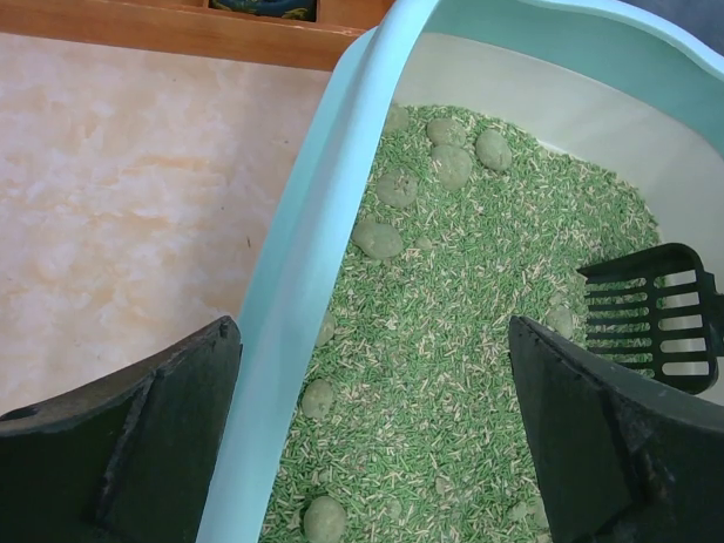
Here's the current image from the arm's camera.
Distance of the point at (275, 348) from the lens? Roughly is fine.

Approximately 20 cm.

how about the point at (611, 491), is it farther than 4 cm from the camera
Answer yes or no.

yes

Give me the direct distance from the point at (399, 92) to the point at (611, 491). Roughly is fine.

~34 cm

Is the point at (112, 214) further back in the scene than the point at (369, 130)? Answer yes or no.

yes

